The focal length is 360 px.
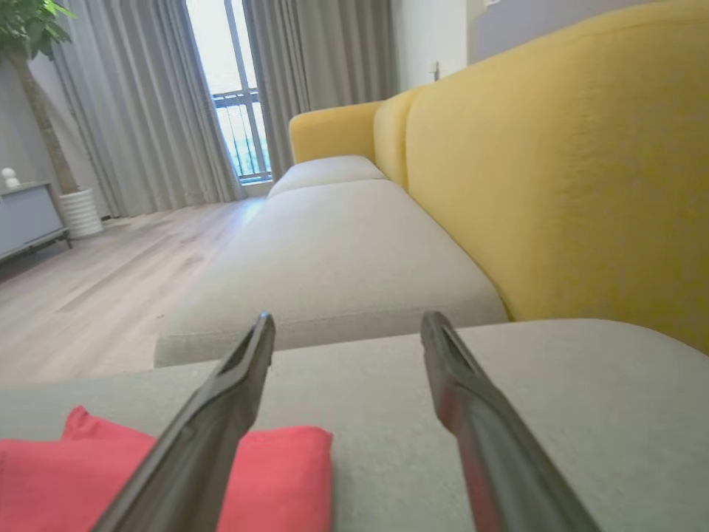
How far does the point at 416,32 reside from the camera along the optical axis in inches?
94.27

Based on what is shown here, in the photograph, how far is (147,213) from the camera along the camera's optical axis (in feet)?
11.748

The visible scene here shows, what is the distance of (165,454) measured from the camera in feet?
0.196

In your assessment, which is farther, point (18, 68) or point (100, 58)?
point (100, 58)

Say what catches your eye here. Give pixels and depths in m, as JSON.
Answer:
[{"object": "folded garment", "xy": [74, 480], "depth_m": 0.187}]

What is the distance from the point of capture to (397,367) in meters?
0.334

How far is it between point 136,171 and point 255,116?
49.37 inches

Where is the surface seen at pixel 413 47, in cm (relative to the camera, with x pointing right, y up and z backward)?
(38.6, 144.4, -252.4)

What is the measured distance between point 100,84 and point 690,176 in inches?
161.52

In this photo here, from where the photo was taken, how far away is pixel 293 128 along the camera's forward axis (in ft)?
8.613

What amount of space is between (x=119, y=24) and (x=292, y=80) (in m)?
1.507

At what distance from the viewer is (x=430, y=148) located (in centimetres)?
106.1

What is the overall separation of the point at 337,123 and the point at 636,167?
92.29 inches

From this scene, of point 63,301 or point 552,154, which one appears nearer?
point 552,154

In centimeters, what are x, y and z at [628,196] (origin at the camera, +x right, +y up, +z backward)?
(31.7, 8.0, -43.2)

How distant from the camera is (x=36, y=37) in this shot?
7.858ft

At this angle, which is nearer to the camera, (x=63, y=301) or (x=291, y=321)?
(x=291, y=321)

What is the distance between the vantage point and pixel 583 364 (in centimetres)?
31.7
